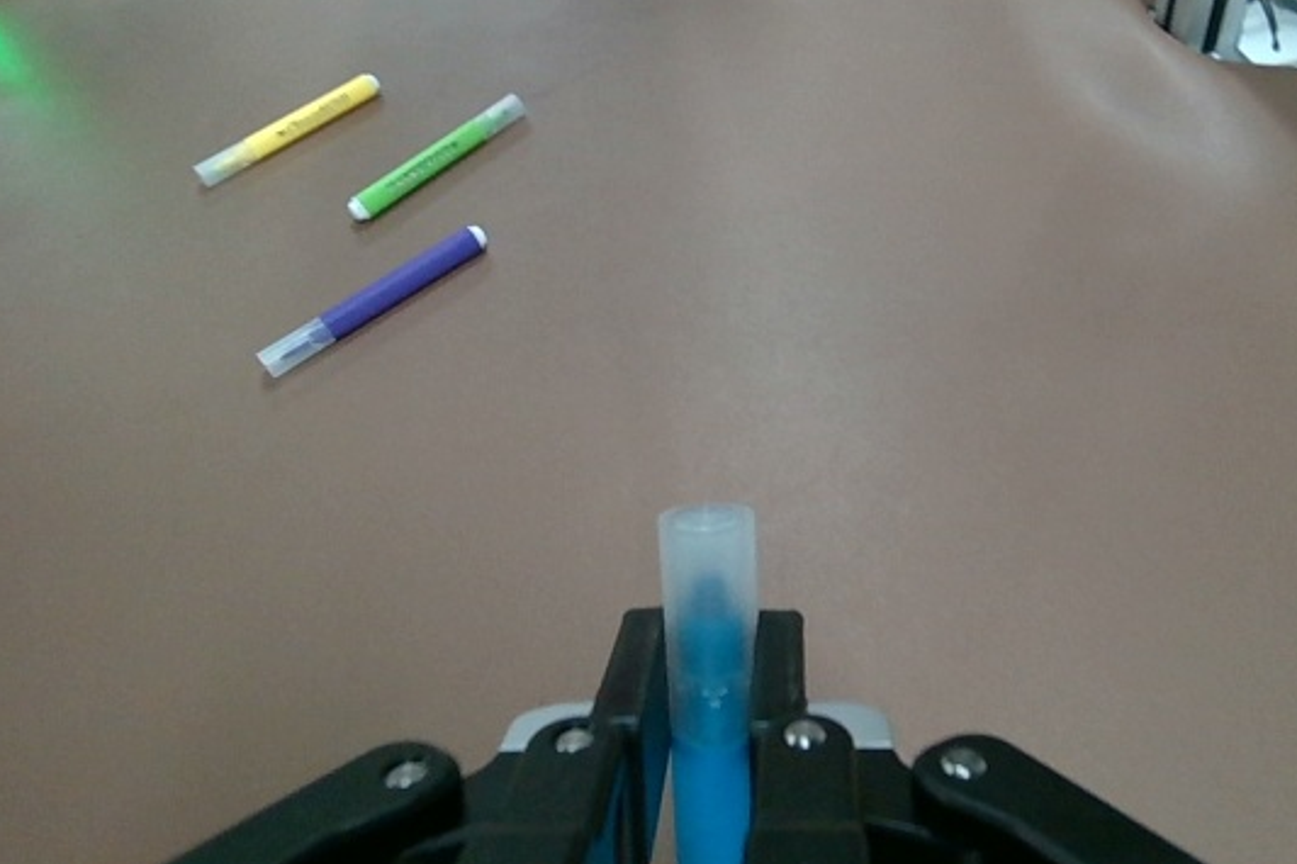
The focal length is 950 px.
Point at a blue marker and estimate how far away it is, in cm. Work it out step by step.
Position in the image: (458, 249)
Edge pixels: (263, 367), (485, 234)
Size in the image = √((485 − 263)² + (367 − 234)²) = 259 px
True size ≈ 13.1 cm
Distance from the camera = focal length × true size ÷ size in the image = 950 × 13.1 ÷ 259 = 48.1 cm
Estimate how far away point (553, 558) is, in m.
0.389
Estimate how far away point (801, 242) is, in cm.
50.9
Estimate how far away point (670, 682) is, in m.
0.144
